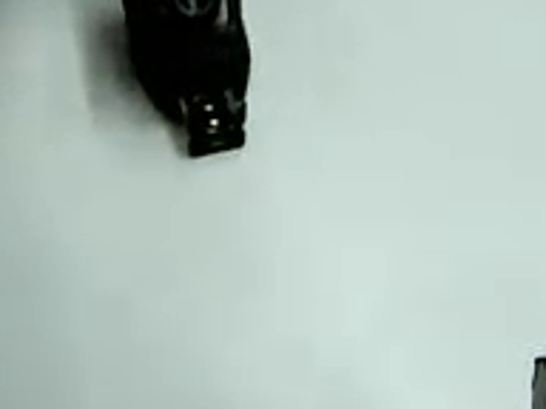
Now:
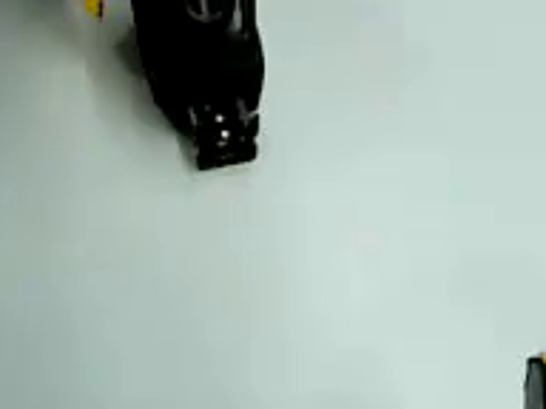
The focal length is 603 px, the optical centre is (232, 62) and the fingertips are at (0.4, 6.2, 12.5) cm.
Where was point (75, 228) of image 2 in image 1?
[71, 218]
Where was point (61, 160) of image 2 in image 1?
[54, 154]
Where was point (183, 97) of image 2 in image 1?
[173, 89]
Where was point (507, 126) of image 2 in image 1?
[486, 114]
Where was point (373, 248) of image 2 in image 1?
[358, 234]
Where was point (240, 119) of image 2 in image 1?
[229, 108]
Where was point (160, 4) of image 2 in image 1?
[150, 0]
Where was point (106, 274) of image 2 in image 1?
[102, 261]
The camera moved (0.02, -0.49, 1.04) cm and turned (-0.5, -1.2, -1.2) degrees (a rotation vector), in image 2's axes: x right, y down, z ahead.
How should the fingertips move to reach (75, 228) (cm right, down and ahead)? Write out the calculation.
Same point in image 1: (71, 218)
Lens distortion: noticeable, but triangulation still works here
Without the rotation = (71, 218) rotated by (0.5, 1.2, 1.2) degrees = (82, 208)
Shift in y = 208 - 228 = -20 px
Pixels from centre = 208 - 62 = 146 px
Depth = (focal length * move down - pixels from centre * move ahead) / shift = (603 * (-0.49) - 146 * 1.04) / (-20) = (-295.47 - 151.84) / (-20) = -447.31 / (-20) = 22.4 cm
Right of the camera ~ -6.1 cm
Down from the camera ~ 6.5 cm
From the fingertips = (right, down, depth) - fingertips = (-6.1, 6.5, 22.4) - (0.4, 6.2, 12.5) = (-6.5, 0.3, 9.9) cm
Would the fingertips close on that exact spot? no
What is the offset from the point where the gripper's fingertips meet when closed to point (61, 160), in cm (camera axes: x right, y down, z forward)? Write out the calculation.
Same point in image 1: (54, 154)
Lens distortion: small
Without the rotation = (54, 154) rotated by (0.5, 1.2, 1.2) degrees = (66, 145)
Shift in y = 145 - 160 = -15 px
Pixels from centre = 145 - 62 = 83 px
Depth = (focal length * move down - pixels from centre * move ahead) / shift = (603 * (-0.49) - 83 * 1.04) / (-15) = (-295.47 - 86.32) / (-15) = -381.79 / (-15) = 25.5 cm
Right of the camera ~ -7.5 cm
Down from the camera ~ 4.3 cm
From the fingertips = (right, down, depth) - fingertips = (-7.5, 4.3, 25.5) - (0.4, 6.2, 12.5) = (-7.9, -1.9, 13.0) cm
Would the fingertips close on that exact spot? no
